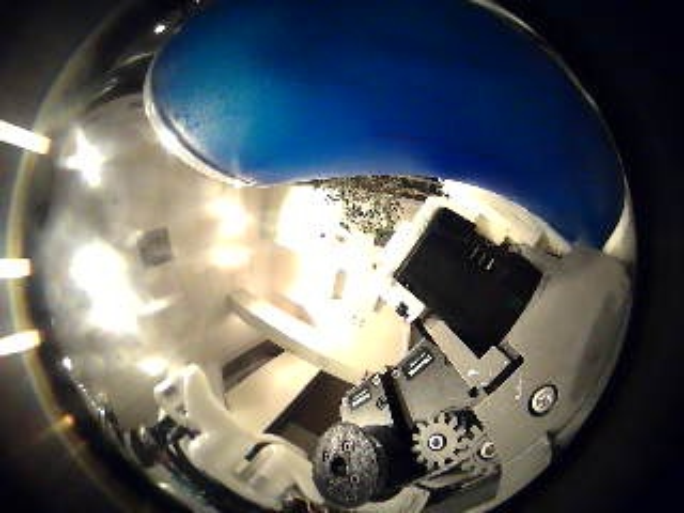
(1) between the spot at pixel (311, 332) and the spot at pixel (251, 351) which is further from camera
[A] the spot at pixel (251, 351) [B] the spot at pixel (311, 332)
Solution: A
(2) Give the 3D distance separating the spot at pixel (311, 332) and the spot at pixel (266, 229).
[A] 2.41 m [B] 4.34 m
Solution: A
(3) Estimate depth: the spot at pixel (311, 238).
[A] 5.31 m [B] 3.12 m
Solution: B
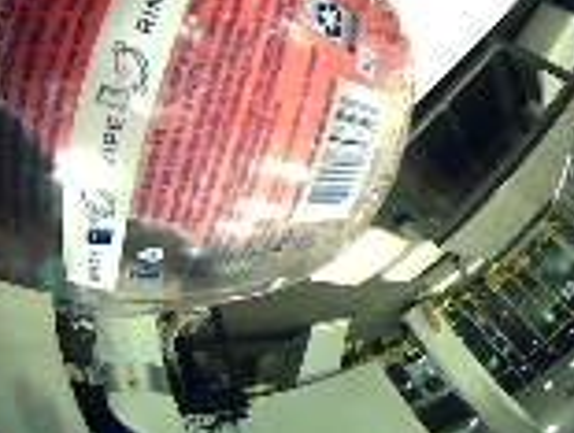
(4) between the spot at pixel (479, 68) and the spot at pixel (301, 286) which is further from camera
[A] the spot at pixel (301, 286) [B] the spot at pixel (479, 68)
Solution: A
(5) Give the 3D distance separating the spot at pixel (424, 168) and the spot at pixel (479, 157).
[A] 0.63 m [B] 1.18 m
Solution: A
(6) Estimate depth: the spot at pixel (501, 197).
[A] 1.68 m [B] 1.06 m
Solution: B
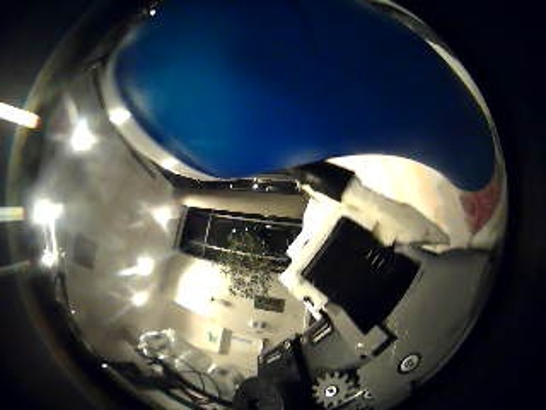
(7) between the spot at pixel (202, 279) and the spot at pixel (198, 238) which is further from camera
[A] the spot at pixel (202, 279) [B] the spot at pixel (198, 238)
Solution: B
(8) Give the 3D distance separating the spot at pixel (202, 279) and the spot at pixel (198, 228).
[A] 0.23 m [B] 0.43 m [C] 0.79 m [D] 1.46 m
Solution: D
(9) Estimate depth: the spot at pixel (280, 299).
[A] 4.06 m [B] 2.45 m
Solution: B
